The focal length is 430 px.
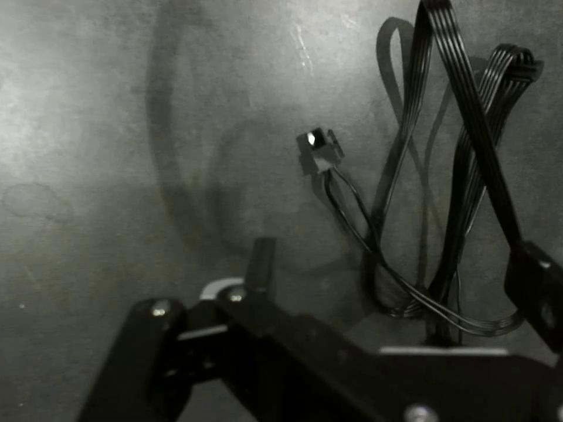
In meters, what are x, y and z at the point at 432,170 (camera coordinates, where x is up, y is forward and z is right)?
(0.023, 0.236, 0.085)

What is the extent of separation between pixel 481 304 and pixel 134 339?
0.227 metres

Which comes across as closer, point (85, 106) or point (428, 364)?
point (428, 364)

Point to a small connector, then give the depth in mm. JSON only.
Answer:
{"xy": [321, 149], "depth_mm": 220}

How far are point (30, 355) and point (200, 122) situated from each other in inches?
5.57

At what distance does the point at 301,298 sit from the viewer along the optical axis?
0.239 m

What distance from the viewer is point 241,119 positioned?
0.214 m

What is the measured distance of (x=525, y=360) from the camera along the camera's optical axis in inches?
3.58

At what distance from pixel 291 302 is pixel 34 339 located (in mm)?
127

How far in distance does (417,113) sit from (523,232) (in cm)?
10.3

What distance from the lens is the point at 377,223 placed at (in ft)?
0.776

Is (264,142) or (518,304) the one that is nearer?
(518,304)

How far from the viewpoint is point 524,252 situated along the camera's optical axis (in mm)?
142

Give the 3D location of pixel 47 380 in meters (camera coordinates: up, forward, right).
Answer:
(-0.084, 0.225, -0.116)

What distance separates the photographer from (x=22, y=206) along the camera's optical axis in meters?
0.206

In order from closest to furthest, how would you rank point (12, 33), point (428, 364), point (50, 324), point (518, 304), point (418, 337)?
point (428, 364) < point (518, 304) < point (12, 33) < point (50, 324) < point (418, 337)

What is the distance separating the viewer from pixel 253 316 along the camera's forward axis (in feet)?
0.350

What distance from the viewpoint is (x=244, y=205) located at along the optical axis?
223 millimetres
